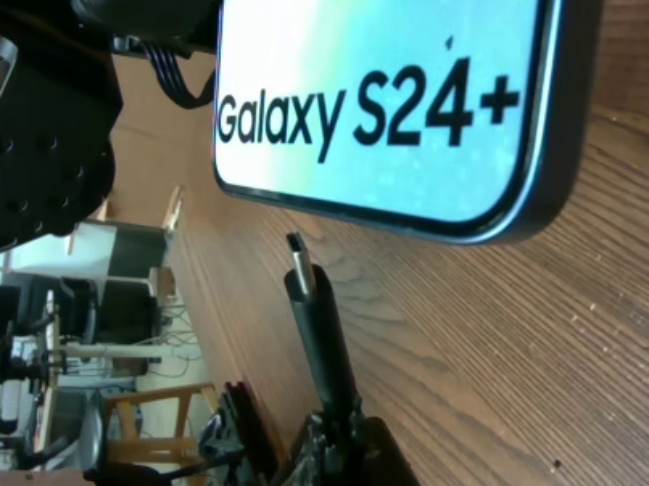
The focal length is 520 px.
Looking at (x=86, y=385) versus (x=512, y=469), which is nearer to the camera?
(x=512, y=469)

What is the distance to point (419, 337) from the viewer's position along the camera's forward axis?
1.082 feet

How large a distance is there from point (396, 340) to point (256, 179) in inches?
10.96

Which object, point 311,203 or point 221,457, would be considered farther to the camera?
point 221,457

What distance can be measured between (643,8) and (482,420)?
0.218m

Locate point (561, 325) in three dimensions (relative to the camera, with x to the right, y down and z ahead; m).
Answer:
(0.114, 0.040, 0.244)

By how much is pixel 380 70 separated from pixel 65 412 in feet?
7.695

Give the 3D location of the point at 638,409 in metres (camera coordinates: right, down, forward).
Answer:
(0.131, 0.070, 0.208)

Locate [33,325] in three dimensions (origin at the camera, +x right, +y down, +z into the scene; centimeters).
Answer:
(-121.1, 34.8, 224.4)

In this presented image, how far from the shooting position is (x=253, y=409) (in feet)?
1.716

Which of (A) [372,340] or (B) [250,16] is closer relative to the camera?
(B) [250,16]

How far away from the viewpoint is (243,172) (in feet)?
0.301

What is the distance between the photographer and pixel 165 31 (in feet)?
0.376

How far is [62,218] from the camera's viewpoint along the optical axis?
0.678ft

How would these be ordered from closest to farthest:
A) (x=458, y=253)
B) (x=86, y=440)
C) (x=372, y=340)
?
(x=458, y=253) → (x=372, y=340) → (x=86, y=440)

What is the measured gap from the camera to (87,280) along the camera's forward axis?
3.094 metres

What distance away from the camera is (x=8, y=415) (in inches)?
78.78

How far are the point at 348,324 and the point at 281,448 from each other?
151 mm

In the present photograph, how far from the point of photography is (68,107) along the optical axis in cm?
18.7

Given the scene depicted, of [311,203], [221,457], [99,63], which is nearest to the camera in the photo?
[311,203]

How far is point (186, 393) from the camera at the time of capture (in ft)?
6.796

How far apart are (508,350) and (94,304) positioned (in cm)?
308.3

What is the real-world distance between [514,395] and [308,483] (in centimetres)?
22.5
